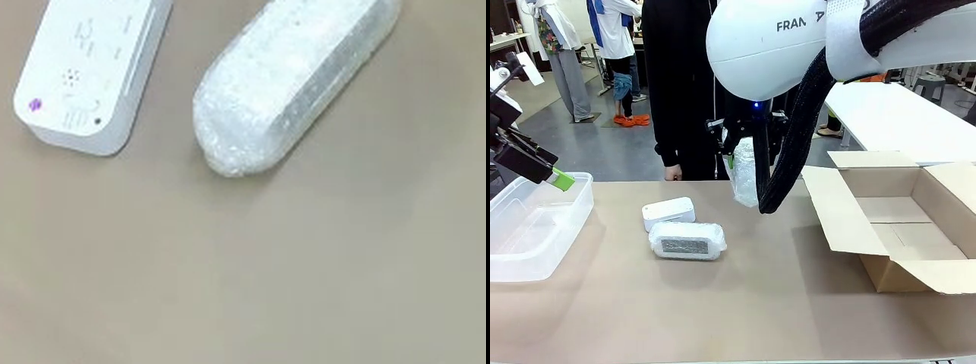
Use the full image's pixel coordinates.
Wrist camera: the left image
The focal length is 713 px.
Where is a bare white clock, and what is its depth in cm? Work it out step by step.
Pixel: (93, 50)
Opposite edges: (37, 28), (149, 64)
Size in the image = √((149 − 37)² + (64 − 28)²) = 118 px
Actual size ≈ 8.0 cm
Depth = focal length × actual size ÷ size in the image = 713 × 8.0 ÷ 118 = 48.3 cm
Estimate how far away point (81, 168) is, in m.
0.476
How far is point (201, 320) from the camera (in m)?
0.448
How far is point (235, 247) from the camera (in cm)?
45.7
